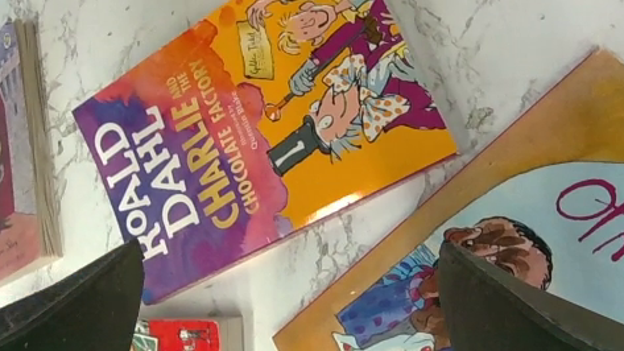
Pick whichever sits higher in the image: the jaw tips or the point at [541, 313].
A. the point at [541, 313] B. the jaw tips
B

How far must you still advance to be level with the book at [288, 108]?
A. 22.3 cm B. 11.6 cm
B

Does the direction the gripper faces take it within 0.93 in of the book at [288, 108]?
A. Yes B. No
B

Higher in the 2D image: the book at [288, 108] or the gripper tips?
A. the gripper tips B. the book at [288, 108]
B

